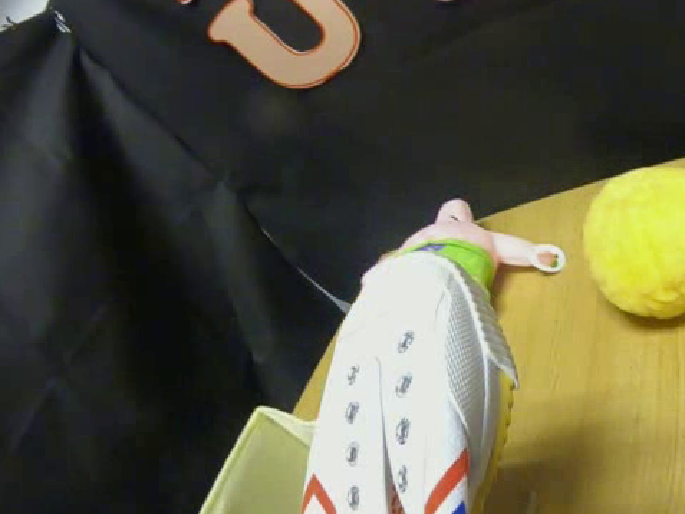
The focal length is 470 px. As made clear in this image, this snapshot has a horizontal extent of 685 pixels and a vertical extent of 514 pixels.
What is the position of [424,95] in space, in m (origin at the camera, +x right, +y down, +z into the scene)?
(0.126, -0.333, 0.787)

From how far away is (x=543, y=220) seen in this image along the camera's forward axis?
650 millimetres

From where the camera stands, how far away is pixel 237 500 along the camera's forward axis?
1.066 ft

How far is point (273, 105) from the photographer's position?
3.127 feet

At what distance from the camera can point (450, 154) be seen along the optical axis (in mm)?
840

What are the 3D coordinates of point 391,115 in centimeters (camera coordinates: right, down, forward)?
(7.7, -30.5, 84.5)

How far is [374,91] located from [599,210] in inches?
21.62

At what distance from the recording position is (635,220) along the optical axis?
0.339m

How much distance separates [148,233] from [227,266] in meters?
0.217

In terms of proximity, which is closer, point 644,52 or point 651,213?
point 651,213

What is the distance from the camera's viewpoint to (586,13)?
1.784 feet

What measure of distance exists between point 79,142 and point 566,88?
106.1 centimetres

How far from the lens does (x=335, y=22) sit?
2.511 feet

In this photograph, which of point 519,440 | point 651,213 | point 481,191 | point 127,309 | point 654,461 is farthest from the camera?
point 127,309

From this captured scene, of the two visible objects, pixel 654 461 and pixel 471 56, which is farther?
pixel 471 56

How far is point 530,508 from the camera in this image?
0.298 metres

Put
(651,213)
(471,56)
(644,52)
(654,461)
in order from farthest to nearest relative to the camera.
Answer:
(471,56), (644,52), (651,213), (654,461)

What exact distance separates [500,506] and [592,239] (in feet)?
0.972

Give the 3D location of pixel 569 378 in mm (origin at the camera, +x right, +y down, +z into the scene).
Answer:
(211, 126, 390)

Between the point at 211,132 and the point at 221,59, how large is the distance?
0.214m

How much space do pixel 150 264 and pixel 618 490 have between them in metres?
1.023

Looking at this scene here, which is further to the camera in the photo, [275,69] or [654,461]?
[275,69]

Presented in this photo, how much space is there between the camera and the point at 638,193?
1.197 feet
